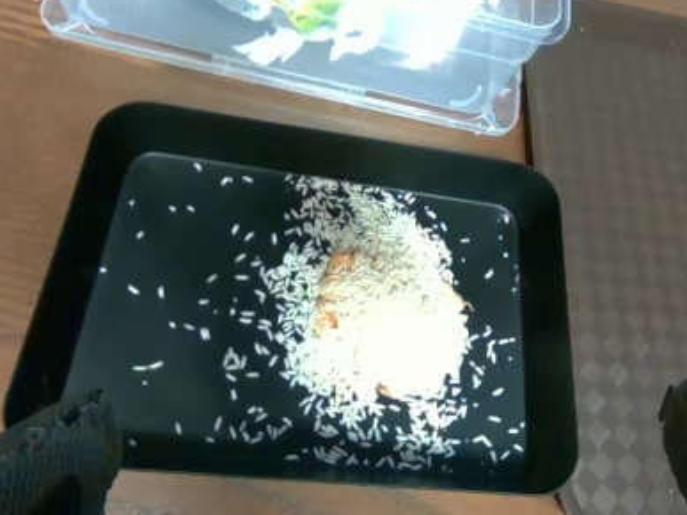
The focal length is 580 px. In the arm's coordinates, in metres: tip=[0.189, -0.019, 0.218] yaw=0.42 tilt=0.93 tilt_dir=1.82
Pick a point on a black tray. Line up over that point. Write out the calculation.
Black tray: at (165, 150)
Spot straight below the gripper: (278, 466)
Offset right in the picture ≈ -0.085 m
Offset up in the picture ≈ 0.174 m
Picture right, in the arm's axes = (cos(yaw), sin(yaw)) = (cos(0.42), sin(0.42)) = (0.913, 0.408)
Picture up, in the arm's axes = (-sin(yaw), cos(yaw)) = (-0.408, 0.913)
Move = offset right × picture right + offset up × picture up = -0.085 × (0.913, 0.408) + 0.174 × (-0.408, 0.913) = (-0.149, 0.124) m
New position = tip + move = (0.189, -0.019) + (-0.149, 0.124) = (0.040, 0.105) m
Distance to move = √((-0.149)² + 0.124²) = 0.194 m
Lined up already (within 0.02 m)? 0.194 ≥ 0.02, so no
